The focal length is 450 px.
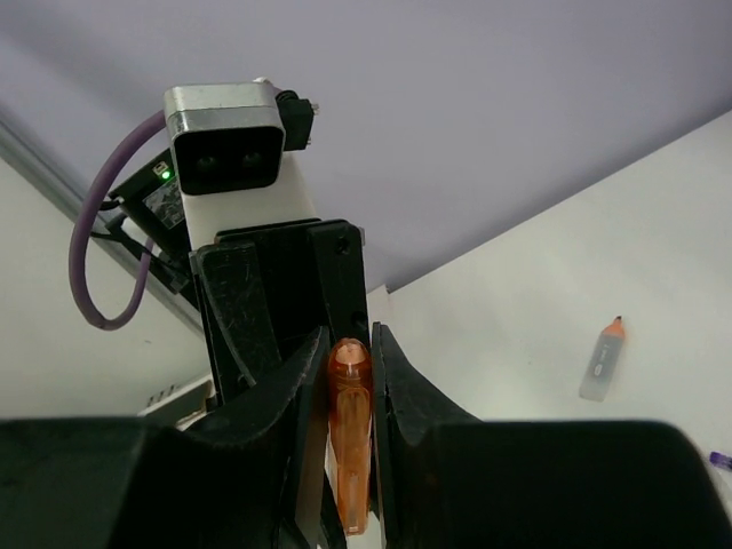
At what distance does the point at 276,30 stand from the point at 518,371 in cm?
50.0

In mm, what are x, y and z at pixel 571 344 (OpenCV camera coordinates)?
(217, 71, 481)

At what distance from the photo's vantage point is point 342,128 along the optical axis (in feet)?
2.089

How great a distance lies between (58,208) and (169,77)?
0.247m

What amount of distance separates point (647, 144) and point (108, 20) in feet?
2.479

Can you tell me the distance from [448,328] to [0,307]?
2.348 feet

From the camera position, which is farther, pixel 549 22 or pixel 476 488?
pixel 549 22

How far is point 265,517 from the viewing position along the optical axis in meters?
0.061

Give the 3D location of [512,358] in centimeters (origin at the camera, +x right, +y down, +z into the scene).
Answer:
(16.4, 9.1, 51.0)

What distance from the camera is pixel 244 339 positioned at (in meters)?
0.169

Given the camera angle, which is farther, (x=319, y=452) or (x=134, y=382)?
(x=134, y=382)

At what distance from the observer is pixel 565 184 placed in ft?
2.329

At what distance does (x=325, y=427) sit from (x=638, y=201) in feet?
1.957

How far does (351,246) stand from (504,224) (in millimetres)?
600

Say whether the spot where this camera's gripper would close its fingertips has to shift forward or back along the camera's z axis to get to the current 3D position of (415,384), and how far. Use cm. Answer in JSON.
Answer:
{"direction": "back", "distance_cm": 5.6}

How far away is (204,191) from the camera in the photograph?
187mm

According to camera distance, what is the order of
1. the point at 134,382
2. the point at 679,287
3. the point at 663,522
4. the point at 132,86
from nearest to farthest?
the point at 663,522 < the point at 679,287 < the point at 132,86 < the point at 134,382

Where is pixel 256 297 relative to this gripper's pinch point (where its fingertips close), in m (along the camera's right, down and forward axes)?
(-0.038, -0.012, 0.025)

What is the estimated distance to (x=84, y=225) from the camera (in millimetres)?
234

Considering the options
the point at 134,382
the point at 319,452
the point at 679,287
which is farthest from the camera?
the point at 134,382

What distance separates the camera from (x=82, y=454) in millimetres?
32

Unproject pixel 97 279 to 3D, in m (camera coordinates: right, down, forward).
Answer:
(-0.430, 0.003, 0.713)

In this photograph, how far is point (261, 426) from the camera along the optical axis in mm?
72

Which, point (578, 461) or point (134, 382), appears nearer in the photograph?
point (578, 461)

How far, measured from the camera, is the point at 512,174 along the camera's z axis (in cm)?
69.5

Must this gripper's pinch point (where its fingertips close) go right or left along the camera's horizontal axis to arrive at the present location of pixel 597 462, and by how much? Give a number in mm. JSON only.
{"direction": "right", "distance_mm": 21}

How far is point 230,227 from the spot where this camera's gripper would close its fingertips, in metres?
0.077
